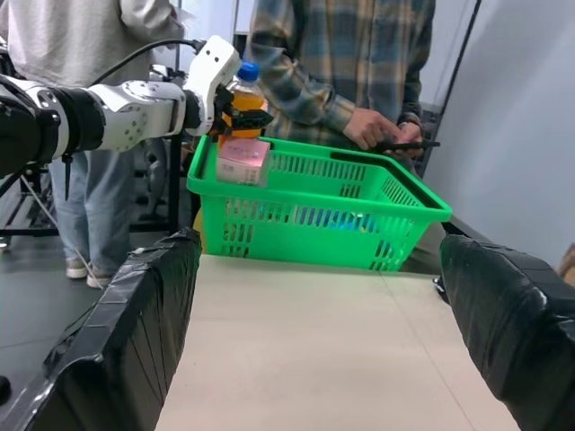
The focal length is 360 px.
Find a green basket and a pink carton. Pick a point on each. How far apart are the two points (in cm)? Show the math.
Green basket: pixel (314, 211), depth ≈ 54.1 cm
Pink carton: pixel (244, 160), depth ≈ 49.8 cm
Offset in the image plane ≈ 12.4 cm
Depth offset = 54.1 − 49.8 = 4.3 cm
Total distance = √(offset in the image plane² + depth offset²) = √(12.4² + 4.3²) = 13.1 cm
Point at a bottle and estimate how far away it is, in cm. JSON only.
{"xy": [241, 98], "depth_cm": 48.2}
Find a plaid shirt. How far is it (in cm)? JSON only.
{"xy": [358, 54], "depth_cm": 86.8}
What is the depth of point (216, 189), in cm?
50.3
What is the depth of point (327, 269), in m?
0.580
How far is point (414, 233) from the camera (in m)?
0.568
